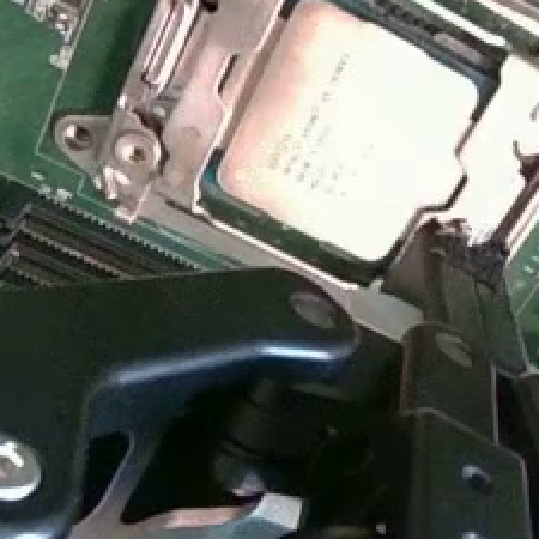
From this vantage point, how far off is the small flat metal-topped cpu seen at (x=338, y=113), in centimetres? 18.1 centimetres
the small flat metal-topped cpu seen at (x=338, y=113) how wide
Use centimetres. 4.3 centimetres
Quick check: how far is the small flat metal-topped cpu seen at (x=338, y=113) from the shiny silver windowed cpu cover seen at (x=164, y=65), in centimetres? 3.4 centimetres
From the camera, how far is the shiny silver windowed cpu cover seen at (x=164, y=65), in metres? 0.178 metres
